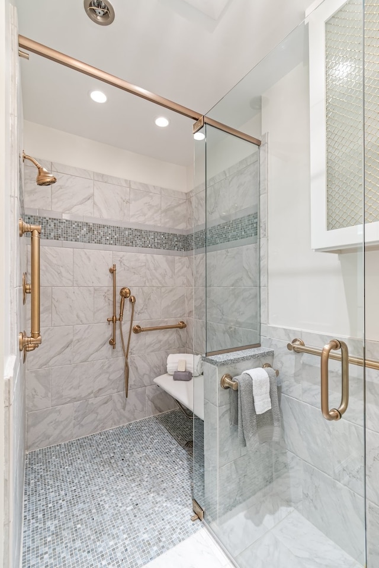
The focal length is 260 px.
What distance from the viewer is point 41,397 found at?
203 cm

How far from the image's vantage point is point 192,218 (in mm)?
2766

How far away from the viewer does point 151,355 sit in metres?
2.54

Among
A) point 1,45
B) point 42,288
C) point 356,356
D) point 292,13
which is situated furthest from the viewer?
point 42,288

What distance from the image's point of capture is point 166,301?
264 centimetres

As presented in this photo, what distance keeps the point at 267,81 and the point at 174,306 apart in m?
1.94

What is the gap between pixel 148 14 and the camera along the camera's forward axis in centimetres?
120

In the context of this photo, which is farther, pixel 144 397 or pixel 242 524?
pixel 144 397

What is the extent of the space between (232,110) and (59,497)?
8.19 ft

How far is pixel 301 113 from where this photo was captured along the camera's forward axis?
1245 mm

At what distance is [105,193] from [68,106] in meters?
0.66

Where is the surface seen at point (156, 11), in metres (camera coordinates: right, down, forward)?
(-0.15, -1.25, 1.19)

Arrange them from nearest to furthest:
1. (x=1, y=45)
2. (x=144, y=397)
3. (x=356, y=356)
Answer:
(x=1, y=45) → (x=356, y=356) → (x=144, y=397)

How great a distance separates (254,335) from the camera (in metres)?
1.45

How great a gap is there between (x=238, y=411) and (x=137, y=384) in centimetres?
145

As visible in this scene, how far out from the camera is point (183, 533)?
133cm

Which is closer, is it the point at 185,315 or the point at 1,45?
the point at 1,45

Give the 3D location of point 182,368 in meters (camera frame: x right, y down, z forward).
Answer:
(-0.07, 0.77, 2.33)

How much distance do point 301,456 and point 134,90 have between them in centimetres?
193

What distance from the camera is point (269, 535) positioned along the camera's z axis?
121 centimetres

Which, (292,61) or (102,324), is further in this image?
(102,324)

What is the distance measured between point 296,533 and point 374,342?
93 centimetres

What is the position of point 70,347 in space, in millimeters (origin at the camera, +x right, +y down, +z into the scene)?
(-986, 521, 2141)
